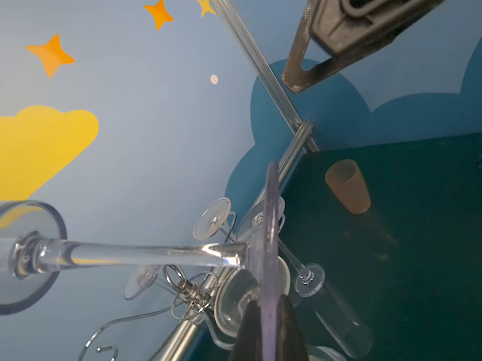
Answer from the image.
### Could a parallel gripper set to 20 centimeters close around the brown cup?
yes

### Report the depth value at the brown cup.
63.4 centimeters

